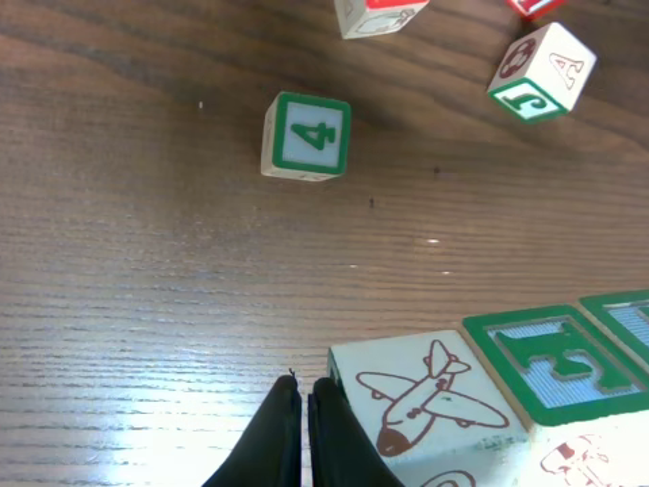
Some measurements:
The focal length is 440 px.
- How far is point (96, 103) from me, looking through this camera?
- 175 mm.
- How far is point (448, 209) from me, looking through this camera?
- 224 mm.
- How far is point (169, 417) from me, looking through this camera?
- 190 mm.
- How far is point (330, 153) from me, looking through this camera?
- 174 mm.
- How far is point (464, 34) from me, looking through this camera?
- 222 mm.
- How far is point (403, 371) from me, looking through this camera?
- 91 mm.
